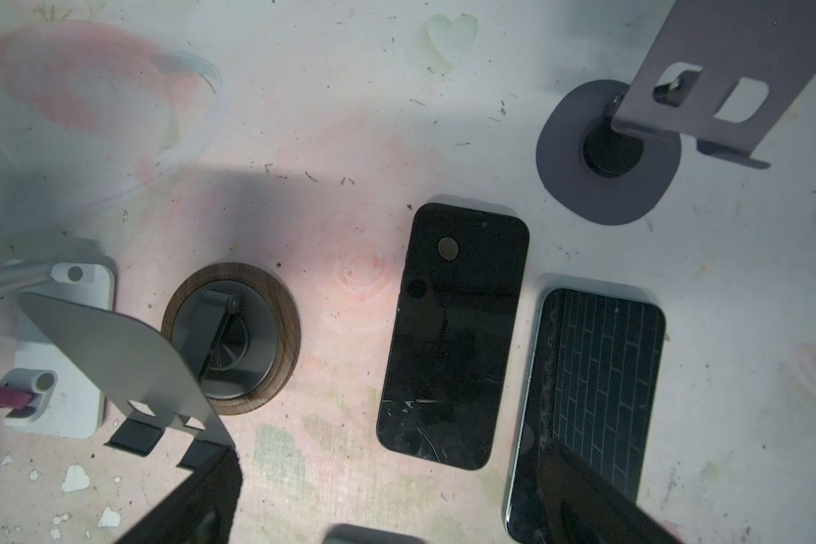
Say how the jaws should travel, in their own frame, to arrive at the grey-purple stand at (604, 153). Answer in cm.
It's 13.8cm right, 6.8cm up and 14.5cm forward in the gripper's frame.
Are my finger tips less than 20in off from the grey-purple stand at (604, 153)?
yes
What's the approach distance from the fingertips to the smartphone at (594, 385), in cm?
Still 7.9cm.
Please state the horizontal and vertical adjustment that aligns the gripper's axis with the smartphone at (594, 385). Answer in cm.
Aligning the claw with the smartphone at (594, 385) in the tool frame takes 12.8cm right and 4.9cm down.
